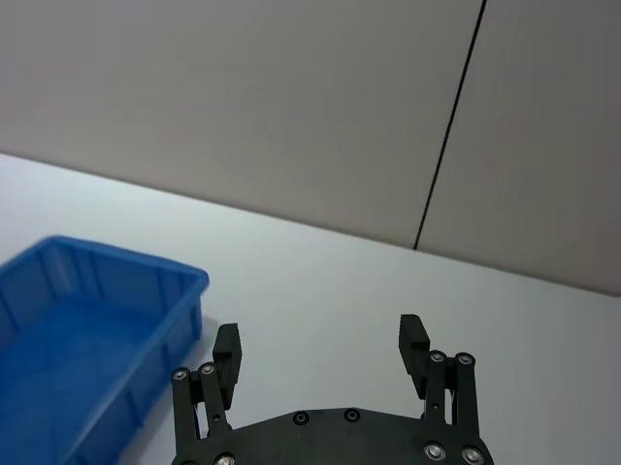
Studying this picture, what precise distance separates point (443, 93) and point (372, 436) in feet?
1.38

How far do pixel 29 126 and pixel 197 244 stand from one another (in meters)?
0.43

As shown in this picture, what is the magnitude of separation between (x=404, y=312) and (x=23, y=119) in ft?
2.34

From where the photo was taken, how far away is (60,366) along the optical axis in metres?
0.33

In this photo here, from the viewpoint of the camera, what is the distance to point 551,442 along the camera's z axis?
320 mm

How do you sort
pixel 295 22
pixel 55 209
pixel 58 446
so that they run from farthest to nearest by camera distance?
pixel 55 209, pixel 295 22, pixel 58 446

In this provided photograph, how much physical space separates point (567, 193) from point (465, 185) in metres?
0.11

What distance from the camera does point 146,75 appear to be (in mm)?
549

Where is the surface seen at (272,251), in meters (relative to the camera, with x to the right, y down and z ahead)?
(-0.049, 0.025, 0.518)

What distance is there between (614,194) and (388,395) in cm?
34.9

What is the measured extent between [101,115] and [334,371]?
54.1 cm

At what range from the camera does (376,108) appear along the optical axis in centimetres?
47.1

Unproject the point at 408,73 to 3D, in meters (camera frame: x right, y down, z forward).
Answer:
(0.115, -0.185, 0.438)

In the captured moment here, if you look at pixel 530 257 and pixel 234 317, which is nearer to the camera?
pixel 234 317

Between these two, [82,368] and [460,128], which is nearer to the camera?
[82,368]

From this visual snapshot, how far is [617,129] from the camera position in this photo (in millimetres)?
400

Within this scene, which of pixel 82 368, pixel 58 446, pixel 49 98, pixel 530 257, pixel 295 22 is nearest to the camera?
pixel 58 446

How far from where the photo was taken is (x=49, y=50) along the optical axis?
1.896 ft

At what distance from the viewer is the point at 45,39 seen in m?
0.57

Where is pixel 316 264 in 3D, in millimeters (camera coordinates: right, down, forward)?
(11, 42, 500)

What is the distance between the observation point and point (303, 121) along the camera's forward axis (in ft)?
1.67

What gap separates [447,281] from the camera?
1.614 ft
